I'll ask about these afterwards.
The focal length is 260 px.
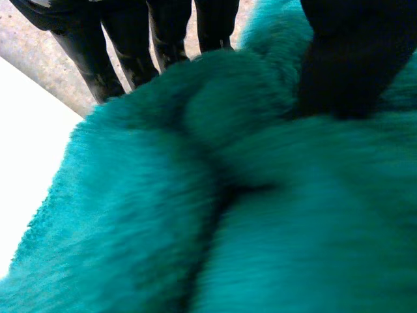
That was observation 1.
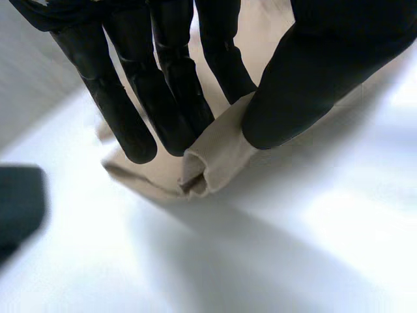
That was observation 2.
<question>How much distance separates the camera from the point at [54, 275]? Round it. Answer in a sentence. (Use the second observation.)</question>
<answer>That's 24 centimetres.</answer>
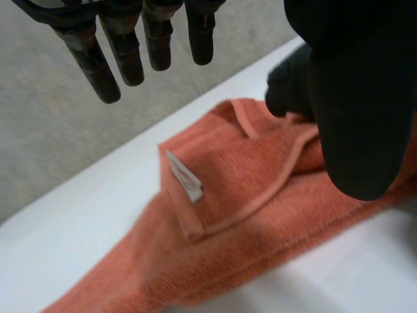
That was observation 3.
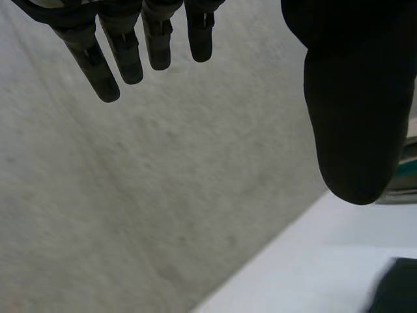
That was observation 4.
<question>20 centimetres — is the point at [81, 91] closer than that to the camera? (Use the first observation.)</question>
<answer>nope</answer>
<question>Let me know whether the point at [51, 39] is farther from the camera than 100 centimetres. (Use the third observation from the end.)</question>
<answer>nope</answer>
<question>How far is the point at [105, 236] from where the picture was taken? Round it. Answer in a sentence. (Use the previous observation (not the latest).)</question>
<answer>I'd estimate 32 centimetres.</answer>
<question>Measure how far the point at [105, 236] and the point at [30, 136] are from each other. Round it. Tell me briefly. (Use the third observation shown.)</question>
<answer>About 35 centimetres.</answer>
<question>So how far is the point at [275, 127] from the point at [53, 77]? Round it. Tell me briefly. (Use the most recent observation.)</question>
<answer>Somewhere around 64 centimetres.</answer>
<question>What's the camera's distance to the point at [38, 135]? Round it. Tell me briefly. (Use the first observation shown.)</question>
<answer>About 43 centimetres from the camera.</answer>
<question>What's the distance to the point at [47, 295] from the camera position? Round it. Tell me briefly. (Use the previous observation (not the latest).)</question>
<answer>28 centimetres from the camera.</answer>
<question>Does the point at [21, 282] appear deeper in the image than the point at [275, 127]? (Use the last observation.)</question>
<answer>nope</answer>
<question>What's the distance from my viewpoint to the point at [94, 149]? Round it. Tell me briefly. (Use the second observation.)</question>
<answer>About 39 centimetres from the camera.</answer>
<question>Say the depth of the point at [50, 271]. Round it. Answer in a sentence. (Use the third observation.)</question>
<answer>That's 31 centimetres.</answer>
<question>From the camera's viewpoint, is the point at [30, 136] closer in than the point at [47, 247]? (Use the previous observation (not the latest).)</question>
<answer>nope</answer>
